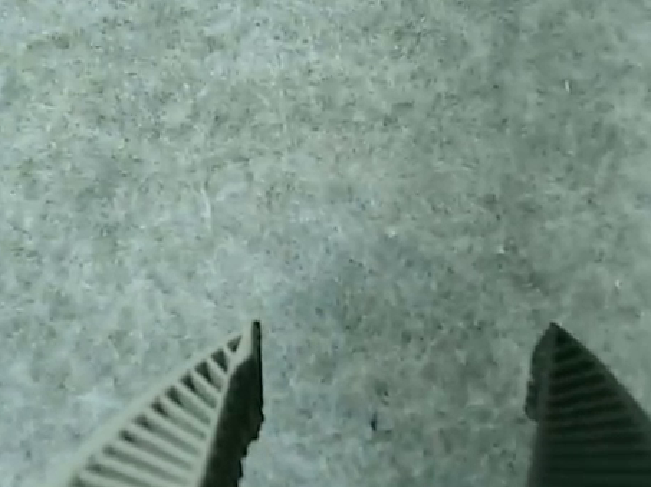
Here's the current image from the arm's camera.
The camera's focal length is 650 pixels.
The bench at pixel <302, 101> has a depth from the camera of 6.7 inches.
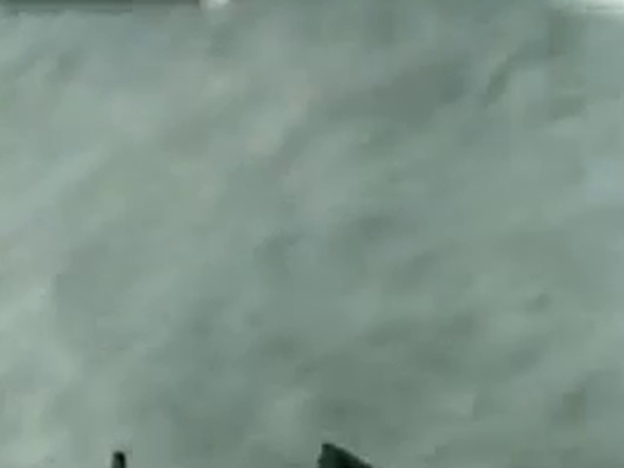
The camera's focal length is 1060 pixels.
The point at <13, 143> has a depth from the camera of 7.5 inches.
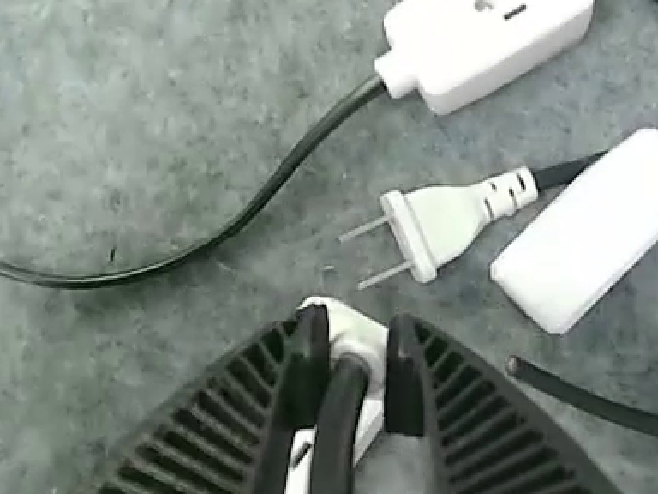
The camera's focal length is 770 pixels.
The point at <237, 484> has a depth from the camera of 3.7 inches.
